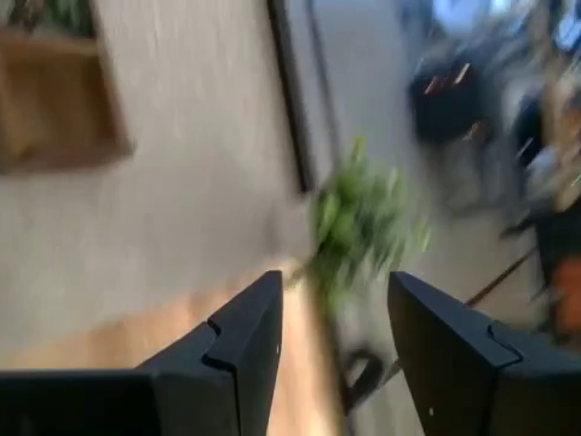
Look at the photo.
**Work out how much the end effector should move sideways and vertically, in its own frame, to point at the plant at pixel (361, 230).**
0.043 m right, 0.090 m down

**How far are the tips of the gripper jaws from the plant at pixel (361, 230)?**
Around 0.279 m

